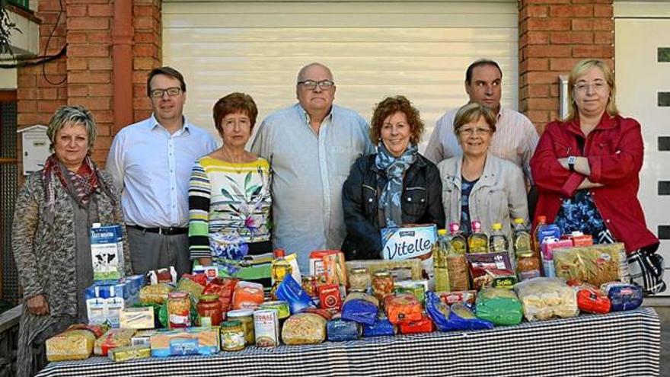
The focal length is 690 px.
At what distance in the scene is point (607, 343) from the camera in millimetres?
2783

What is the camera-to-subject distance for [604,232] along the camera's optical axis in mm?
3430

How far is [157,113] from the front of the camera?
3.99 meters

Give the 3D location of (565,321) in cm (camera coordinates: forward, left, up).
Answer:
(276, -93, -53)

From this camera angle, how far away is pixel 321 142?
3.97 m

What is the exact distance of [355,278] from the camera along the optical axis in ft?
9.96

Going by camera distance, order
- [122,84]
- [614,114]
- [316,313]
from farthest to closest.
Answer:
[122,84] > [614,114] > [316,313]

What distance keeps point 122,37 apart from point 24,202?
260cm

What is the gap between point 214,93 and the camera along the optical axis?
611cm

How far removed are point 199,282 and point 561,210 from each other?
6.10 feet

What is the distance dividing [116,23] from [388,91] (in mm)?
2377

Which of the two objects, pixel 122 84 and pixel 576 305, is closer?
pixel 576 305

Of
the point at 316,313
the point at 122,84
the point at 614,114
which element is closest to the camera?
the point at 316,313

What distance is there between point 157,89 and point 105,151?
208cm

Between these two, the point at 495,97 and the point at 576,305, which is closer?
the point at 576,305

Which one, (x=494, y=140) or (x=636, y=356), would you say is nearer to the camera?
(x=636, y=356)

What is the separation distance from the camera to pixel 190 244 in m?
3.65

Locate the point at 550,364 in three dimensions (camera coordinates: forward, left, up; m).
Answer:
(2.75, -0.86, -0.70)

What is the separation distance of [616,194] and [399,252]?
1.17m

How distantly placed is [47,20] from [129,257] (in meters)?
3.08

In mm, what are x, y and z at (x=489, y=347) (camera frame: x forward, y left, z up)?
(2707, -610, -627)

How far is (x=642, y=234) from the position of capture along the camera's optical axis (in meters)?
3.42

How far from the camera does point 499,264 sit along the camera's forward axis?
3.03 meters
